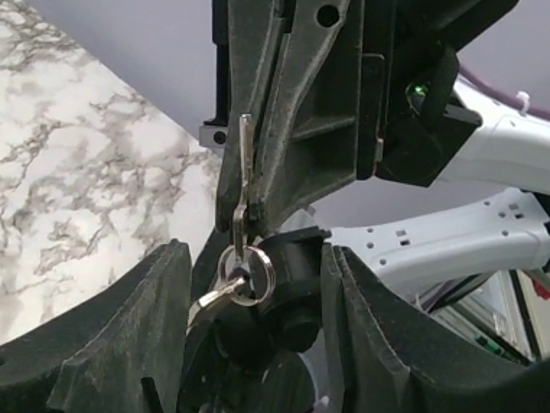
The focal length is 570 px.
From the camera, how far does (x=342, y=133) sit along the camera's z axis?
21.9 cm

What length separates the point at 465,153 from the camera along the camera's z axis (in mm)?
369

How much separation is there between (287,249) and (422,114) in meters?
0.194

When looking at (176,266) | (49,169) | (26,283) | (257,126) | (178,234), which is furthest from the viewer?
(178,234)

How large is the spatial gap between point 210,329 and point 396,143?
0.288 meters

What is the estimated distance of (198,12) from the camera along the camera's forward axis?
705mm

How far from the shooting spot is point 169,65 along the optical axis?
2.451 feet

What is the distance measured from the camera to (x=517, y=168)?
398mm

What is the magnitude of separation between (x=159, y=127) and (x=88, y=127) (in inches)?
4.28

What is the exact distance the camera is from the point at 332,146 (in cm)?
21.9

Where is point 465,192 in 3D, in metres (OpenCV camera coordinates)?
(0.255, -0.018, 0.754)

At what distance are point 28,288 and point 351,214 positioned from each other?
1.543 ft

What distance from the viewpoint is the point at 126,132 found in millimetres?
673

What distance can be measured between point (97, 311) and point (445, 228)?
0.425 m

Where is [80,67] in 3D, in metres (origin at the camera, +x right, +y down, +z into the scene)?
(-0.241, -0.173, 0.696)

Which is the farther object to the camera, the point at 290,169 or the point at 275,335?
the point at 275,335

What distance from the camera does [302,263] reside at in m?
0.474

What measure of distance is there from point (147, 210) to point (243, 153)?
46.5cm

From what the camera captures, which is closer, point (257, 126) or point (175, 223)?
point (257, 126)

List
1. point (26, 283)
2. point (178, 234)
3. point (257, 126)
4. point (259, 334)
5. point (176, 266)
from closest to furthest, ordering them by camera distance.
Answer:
point (176, 266) < point (257, 126) < point (26, 283) < point (259, 334) < point (178, 234)

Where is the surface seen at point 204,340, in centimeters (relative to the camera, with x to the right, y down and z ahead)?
(-6.5, 12.3, 52.6)

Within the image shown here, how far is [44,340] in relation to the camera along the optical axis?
0.282ft

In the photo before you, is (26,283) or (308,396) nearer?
(26,283)
